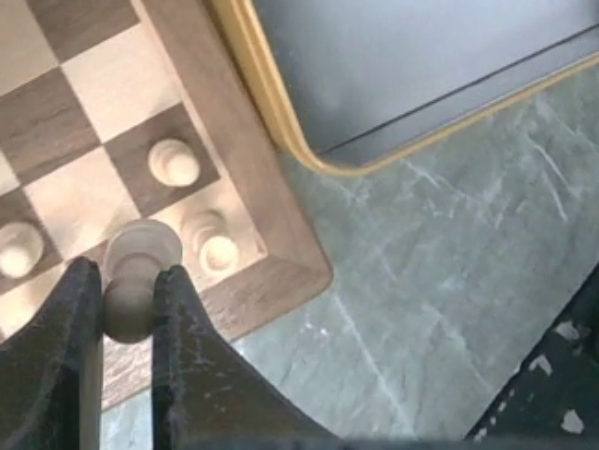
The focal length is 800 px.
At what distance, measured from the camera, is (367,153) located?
0.921 feet

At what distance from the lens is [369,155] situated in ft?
0.903

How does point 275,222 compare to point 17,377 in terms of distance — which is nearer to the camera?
point 17,377

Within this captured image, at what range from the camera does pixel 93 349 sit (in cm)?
9.7

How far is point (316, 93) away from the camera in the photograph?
30.3 cm

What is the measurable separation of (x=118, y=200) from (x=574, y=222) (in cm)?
19.2

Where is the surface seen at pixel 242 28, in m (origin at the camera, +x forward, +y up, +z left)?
(0.250, 0.062, 0.019)

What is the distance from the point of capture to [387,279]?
331 millimetres

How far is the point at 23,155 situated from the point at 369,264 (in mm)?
144

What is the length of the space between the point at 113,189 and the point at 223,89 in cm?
5.1

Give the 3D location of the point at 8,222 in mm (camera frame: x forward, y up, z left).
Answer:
(258, 1, 98)

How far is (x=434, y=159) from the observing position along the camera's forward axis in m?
0.326

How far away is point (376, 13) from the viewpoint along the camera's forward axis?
0.304 m

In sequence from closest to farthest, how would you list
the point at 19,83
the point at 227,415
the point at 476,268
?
the point at 227,415 < the point at 19,83 < the point at 476,268

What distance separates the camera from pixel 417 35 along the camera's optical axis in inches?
12.19

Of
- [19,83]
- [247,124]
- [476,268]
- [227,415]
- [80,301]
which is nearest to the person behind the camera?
[227,415]

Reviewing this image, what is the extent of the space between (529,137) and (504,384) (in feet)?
0.341

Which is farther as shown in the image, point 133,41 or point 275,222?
point 275,222

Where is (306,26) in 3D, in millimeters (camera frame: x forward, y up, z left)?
(297, 74, -2)

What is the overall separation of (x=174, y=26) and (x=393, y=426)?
0.619 feet

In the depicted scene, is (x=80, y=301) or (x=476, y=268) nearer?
(x=80, y=301)

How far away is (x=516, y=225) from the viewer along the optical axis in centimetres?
34.3

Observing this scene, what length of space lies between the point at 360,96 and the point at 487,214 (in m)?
0.075
